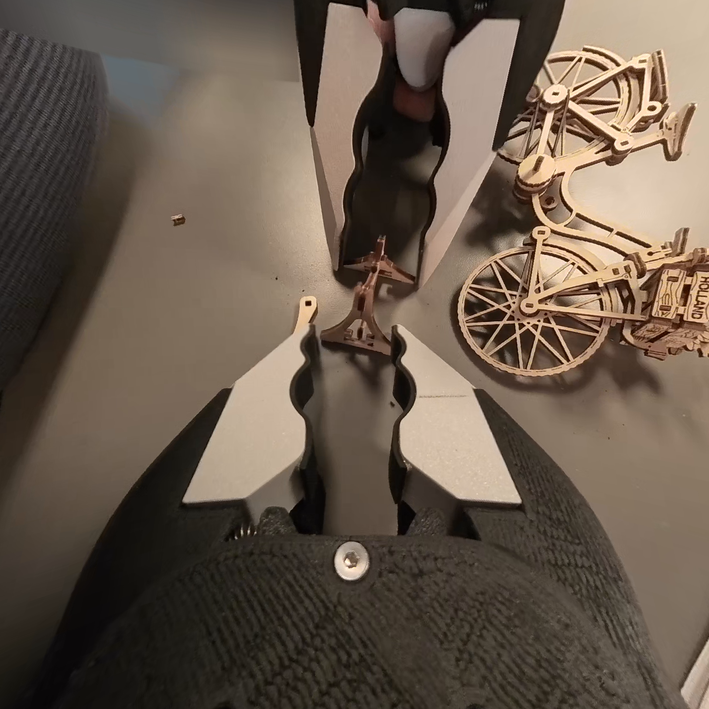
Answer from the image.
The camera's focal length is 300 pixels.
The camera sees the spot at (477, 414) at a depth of 84 mm.
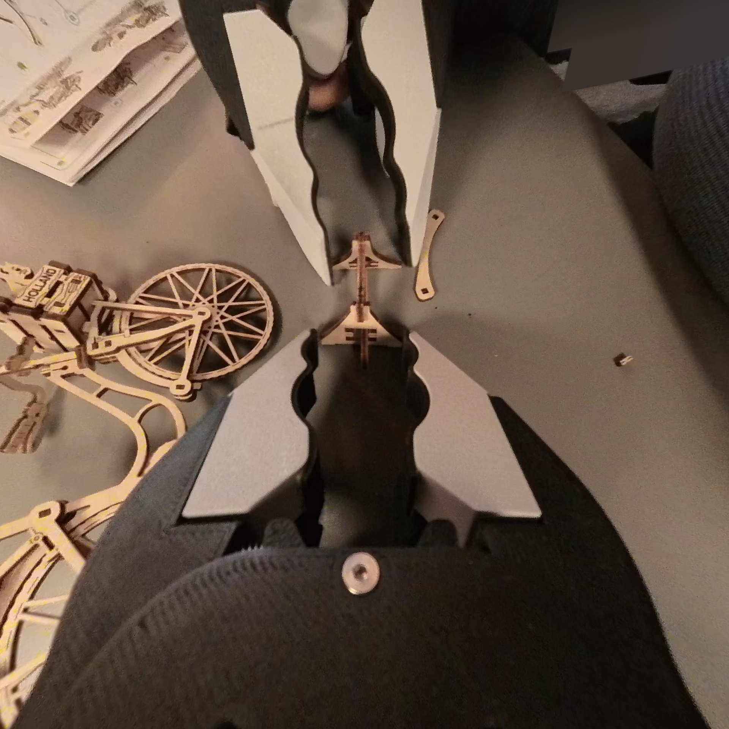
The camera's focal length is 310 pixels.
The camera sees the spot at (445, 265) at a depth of 167 mm.
